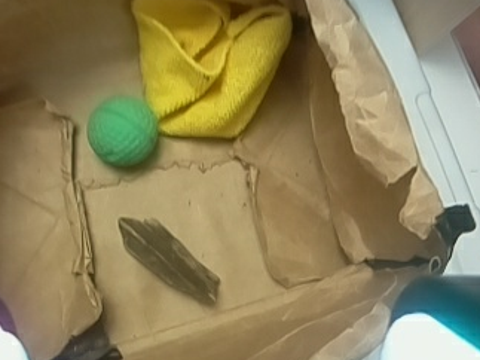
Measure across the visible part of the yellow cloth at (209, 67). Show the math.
Real span ~ 7.8 cm
Opposite edges: (207, 135), (212, 0)
Span in the image = sqrt((212 - 207)**2 + (135 - 0)**2) = 135 px
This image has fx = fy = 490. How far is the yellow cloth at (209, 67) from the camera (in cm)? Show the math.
Distance from the camera = focal length * real span / span in the image = 490 * 7.8 / 135 = 28.3 cm
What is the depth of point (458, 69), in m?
0.324
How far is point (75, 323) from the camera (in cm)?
27.1
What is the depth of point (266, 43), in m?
0.256
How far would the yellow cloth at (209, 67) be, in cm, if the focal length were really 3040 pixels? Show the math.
Distance from the camera = focal length * real span / span in the image = 3040 * 7.8 / 135 = 175.6 cm
